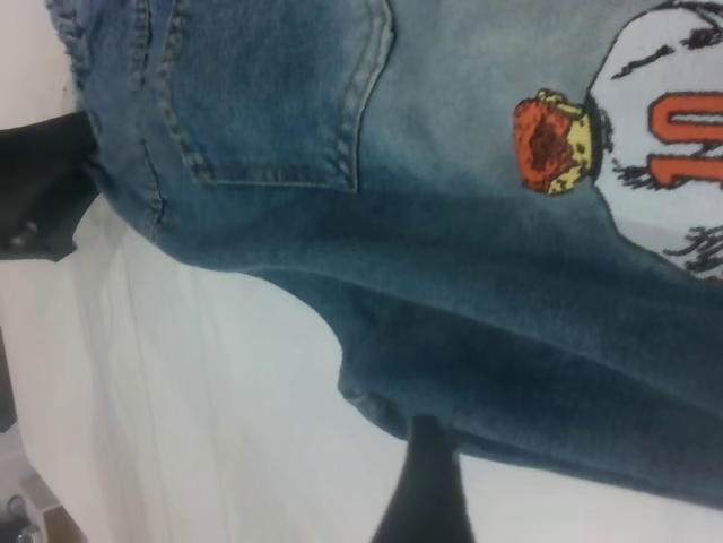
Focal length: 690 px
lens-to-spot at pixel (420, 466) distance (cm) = 10.3
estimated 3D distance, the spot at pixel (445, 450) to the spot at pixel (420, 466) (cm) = 0.7
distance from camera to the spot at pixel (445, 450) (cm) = 10.7
